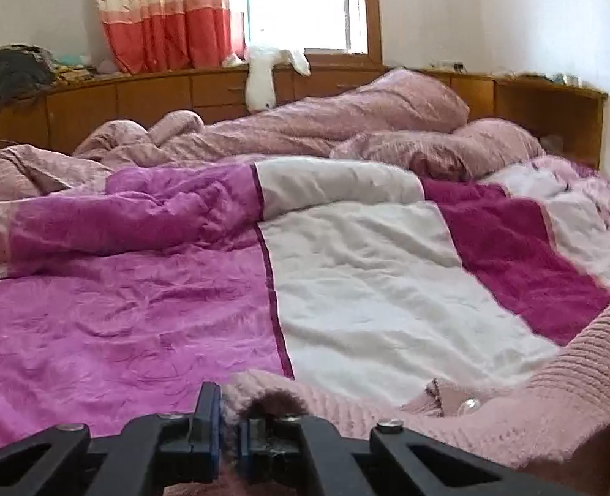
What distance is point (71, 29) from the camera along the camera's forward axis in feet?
7.238

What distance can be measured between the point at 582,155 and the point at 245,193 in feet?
6.850

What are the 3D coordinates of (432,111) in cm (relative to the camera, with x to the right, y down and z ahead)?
(34.1, -36.0, 114.2)

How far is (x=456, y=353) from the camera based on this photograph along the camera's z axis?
0.423 meters

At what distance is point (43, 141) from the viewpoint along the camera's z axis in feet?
6.617

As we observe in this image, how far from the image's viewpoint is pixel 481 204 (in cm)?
68.2

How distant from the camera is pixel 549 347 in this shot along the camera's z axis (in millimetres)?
424

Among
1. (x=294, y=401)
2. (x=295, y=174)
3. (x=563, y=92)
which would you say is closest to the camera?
(x=294, y=401)

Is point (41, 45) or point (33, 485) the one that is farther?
point (41, 45)

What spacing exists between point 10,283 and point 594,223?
96.9 cm

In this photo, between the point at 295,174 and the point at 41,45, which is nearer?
the point at 295,174

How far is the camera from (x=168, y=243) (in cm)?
64.6

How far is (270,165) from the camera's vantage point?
719 mm

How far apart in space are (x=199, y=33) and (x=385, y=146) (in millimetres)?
1824

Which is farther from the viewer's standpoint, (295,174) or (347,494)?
(295,174)

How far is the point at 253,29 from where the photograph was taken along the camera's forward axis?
101.16 inches

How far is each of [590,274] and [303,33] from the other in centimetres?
252.2

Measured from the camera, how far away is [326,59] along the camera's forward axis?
2.481 m

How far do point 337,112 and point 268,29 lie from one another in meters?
1.821

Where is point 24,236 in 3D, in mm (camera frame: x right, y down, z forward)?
(-401, -24, 574)

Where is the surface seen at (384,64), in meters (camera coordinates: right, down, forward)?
(0.530, -1.160, 2.726)

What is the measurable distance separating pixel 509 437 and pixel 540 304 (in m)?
0.438

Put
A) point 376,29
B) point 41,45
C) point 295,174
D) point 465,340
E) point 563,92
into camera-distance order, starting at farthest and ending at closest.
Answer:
point 376,29 > point 41,45 > point 563,92 > point 295,174 > point 465,340
